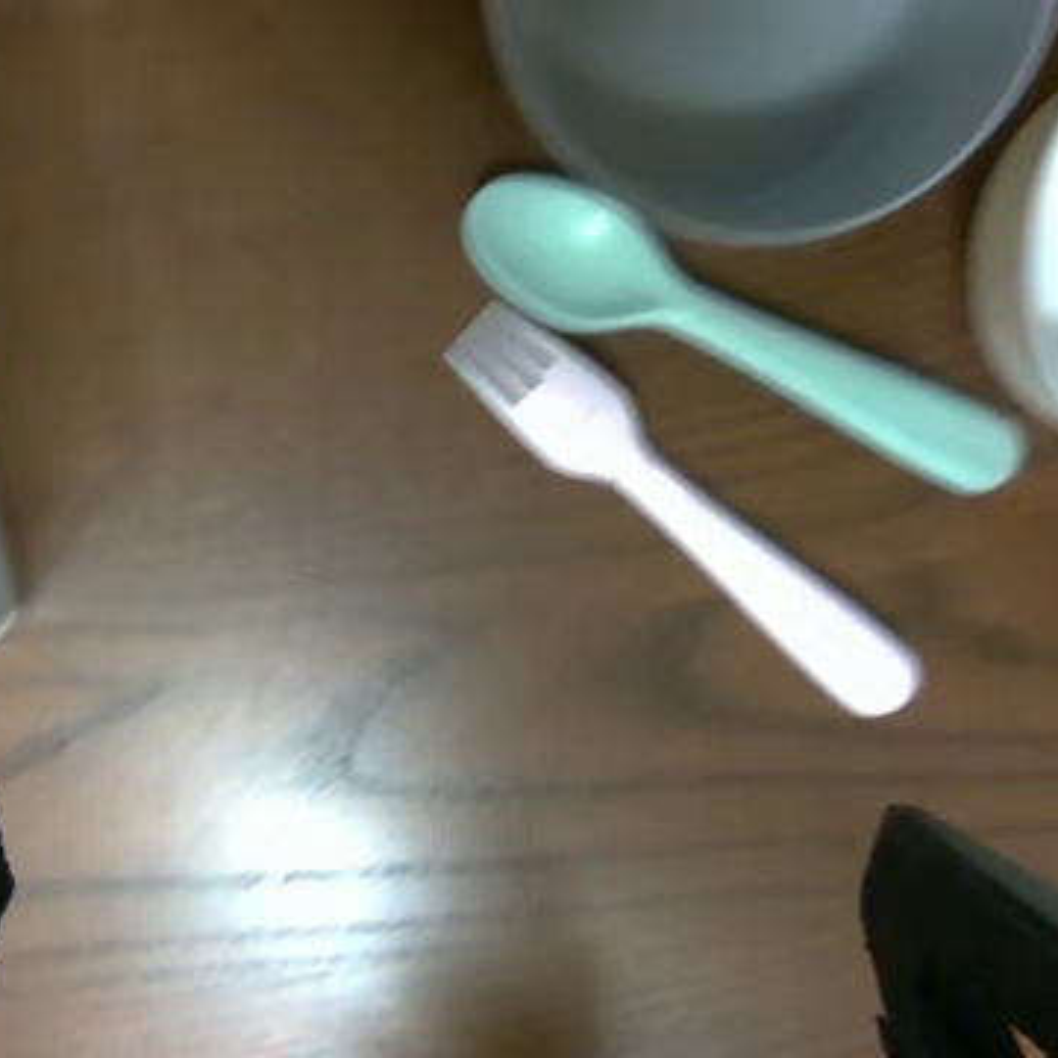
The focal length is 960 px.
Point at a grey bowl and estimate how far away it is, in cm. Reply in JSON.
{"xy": [765, 116], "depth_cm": 24.2}
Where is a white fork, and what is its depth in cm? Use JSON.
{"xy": [542, 386], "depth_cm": 25.0}
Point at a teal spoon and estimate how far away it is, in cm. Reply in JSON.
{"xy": [568, 254], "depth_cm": 24.1}
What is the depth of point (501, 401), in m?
0.254
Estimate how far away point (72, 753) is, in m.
0.276
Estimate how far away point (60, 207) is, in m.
0.249
